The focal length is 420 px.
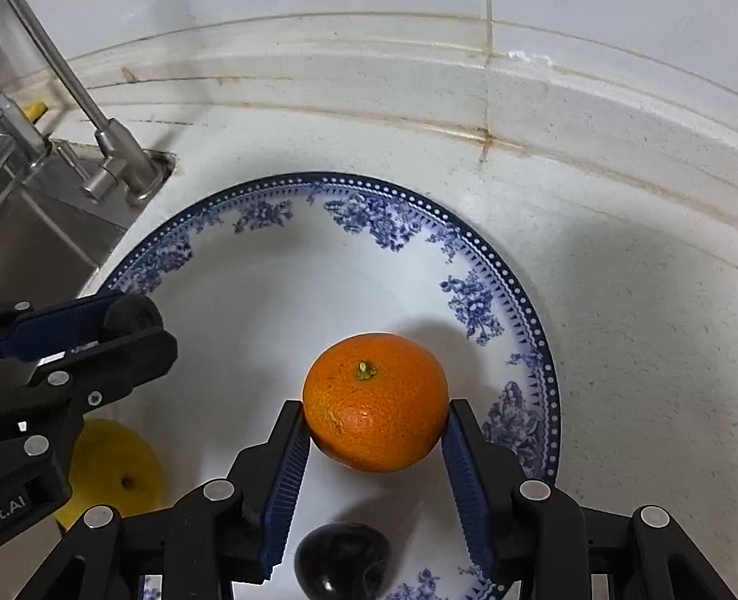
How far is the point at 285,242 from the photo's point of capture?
0.600 feet

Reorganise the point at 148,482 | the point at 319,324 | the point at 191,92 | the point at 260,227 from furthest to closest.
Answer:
the point at 191,92 > the point at 260,227 > the point at 319,324 > the point at 148,482

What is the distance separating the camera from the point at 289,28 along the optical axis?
8.06 inches

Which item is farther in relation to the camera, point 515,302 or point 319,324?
point 319,324

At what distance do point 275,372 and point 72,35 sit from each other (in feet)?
1.367

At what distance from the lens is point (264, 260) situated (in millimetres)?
182

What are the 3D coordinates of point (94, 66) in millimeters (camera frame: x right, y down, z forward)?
(-276, -234, 304)

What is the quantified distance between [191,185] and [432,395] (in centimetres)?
20.1

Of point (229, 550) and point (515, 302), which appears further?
point (515, 302)

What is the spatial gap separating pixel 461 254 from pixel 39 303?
29.2 cm

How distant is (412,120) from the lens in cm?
21.4

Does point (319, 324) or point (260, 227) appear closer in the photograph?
point (319, 324)

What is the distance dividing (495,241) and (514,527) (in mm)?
126

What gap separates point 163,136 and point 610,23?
29.6 centimetres

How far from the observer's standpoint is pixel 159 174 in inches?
10.02

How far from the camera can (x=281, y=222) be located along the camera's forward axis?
18.6 cm

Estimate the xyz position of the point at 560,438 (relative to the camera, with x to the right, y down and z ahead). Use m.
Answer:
(0.059, 0.043, 0.115)

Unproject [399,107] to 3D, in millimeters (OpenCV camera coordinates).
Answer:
(17, -105, 210)

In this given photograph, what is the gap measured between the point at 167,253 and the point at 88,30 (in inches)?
11.54

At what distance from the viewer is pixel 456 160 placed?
7.78 inches

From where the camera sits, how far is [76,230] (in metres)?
0.270

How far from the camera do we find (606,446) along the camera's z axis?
0.122 m

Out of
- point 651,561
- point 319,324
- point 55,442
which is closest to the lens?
point 651,561
